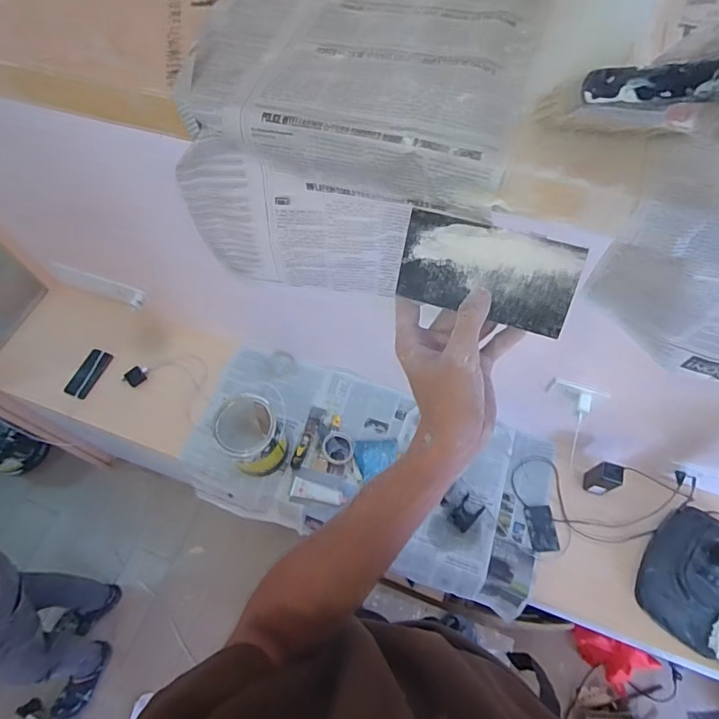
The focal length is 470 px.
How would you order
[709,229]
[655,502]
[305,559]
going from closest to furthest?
[709,229]
[305,559]
[655,502]

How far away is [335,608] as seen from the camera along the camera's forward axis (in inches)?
15.22

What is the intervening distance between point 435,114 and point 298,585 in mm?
381

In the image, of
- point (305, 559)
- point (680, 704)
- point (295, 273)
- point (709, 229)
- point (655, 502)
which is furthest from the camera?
point (680, 704)

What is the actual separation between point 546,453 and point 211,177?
1.185 m

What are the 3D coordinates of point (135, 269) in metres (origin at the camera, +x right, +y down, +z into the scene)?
(-0.717, -0.287, 1.498)

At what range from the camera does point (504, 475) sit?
1312 millimetres

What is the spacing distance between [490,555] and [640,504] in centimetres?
41.5

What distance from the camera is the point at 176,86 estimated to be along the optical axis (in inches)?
15.05

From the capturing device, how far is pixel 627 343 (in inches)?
38.94

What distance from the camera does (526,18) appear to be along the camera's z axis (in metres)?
0.409

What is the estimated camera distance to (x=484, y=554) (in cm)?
122.3

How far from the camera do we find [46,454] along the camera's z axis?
2.280m

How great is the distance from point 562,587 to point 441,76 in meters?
1.277

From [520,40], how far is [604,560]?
1271 millimetres

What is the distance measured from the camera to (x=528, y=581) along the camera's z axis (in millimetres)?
1186

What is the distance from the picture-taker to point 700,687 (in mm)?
1679

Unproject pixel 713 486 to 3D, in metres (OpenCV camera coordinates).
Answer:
(0.888, 0.318, 1.175)

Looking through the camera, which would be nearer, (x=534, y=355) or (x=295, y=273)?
(x=295, y=273)

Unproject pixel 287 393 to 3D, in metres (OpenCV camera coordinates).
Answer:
(-0.228, 0.106, 1.477)

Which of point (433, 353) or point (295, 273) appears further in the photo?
point (295, 273)

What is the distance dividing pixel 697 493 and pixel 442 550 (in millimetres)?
675

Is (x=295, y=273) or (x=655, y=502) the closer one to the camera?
(x=295, y=273)
